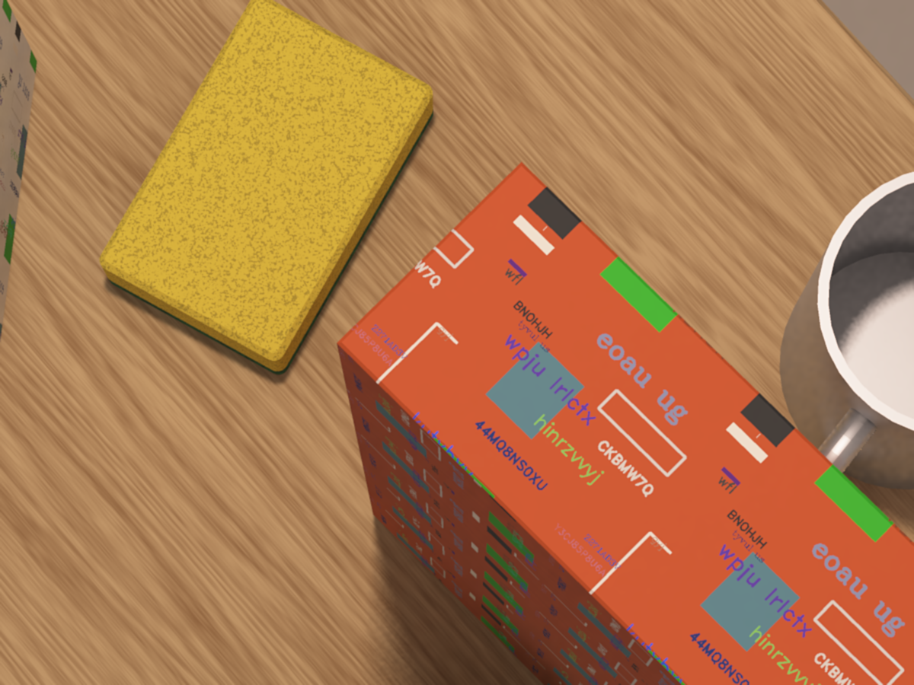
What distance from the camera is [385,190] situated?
1.056 metres

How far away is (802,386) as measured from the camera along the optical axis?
101.0 cm

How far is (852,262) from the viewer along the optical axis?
41.57 inches

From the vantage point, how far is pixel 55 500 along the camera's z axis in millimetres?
1050

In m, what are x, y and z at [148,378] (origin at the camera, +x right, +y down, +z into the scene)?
(-0.099, 0.012, 1.057)

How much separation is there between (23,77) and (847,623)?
0.421 meters

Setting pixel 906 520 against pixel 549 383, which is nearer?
pixel 549 383

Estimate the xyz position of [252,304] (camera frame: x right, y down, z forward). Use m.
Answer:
(-0.064, -0.012, 1.030)

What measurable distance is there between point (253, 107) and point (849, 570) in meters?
0.371

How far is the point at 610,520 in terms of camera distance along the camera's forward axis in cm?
72.7

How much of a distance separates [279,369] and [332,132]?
0.253 ft

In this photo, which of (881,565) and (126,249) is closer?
(881,565)

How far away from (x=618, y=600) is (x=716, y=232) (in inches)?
14.03

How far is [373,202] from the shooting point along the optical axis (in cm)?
104.3

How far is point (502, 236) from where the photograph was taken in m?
0.739

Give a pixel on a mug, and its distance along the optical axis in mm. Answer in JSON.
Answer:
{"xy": [863, 341], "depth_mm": 1055}

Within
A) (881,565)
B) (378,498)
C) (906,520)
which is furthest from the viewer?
(906,520)

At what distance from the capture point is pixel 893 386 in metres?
1.052
